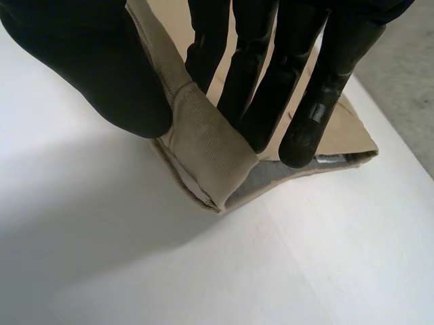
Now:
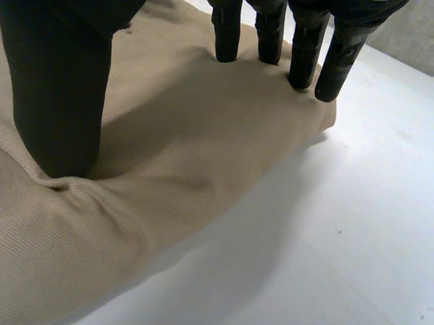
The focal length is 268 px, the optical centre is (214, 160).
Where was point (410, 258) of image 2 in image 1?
[294, 196]
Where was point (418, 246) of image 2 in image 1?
[302, 192]
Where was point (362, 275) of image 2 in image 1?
[265, 193]
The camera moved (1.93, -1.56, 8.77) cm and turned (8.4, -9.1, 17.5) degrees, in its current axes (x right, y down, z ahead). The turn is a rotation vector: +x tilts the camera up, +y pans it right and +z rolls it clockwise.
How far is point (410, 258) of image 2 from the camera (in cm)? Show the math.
Match in image 1: (294, 196)
Lens distortion: small
Without the rotation = (294, 196) rotated by (-8.4, 9.1, -17.5) degrees = (360, 205)
Shift in y = 205 - 258 = -53 px
Pixels from centre = 205 - 160 = 45 px
Depth = (focal length * move down - pixels from centre * move ahead) / shift = (268 * (-1.56) - 45 * 8.77) / (-53) = (-418.08 - 394.65) / (-53) = -812.73 / (-53) = 15.3 cm
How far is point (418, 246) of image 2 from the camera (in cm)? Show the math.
Match in image 1: (302, 192)
Lens distortion: small
Without the rotation = (302, 192) rotated by (-8.4, 9.1, -17.5) degrees = (367, 198)
Shift in x = 367 - 418 = -51 px
Pixels from centre = 367 - 214 = 153 px
Depth = (focal length * move right - pixels from centre * move ahead) / shift = (268 * 1.93 - 153 * 8.77) / (-51) = (517.24 - 1341.81) / (-51) = -824.57 / (-51) = 16.2 cm
